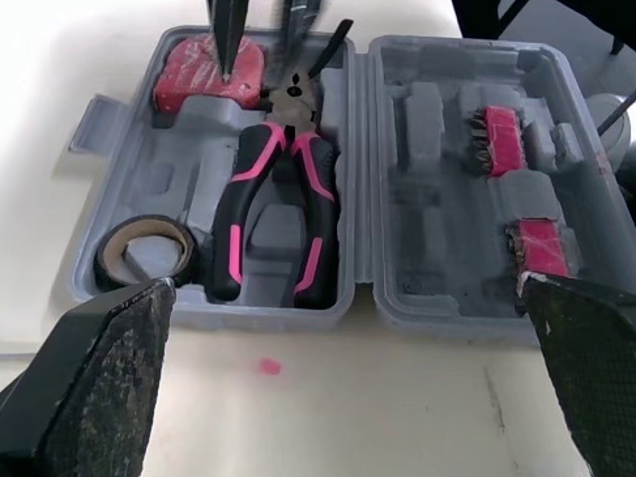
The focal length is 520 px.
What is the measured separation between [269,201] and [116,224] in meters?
0.070

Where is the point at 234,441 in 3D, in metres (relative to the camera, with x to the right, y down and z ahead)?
(-0.030, 0.072, 0.180)

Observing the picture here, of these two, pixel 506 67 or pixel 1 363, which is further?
pixel 506 67

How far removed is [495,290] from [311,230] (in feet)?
0.266

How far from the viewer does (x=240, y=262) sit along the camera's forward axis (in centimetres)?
21.6

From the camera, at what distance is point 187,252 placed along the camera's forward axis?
8.44 inches

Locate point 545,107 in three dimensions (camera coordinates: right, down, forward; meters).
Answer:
(0.125, -0.072, 0.285)

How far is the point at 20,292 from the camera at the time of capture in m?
0.211

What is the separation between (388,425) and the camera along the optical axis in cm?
18.5

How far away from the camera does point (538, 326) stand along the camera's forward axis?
96 mm

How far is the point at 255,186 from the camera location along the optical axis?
9.42 inches

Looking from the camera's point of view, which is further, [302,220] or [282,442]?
[302,220]

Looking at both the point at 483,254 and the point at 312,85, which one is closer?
the point at 483,254

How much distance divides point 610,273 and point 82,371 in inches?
8.63

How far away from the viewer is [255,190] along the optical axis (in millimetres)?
239

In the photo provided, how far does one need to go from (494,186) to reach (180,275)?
15.1 cm

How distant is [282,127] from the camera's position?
26.6 centimetres
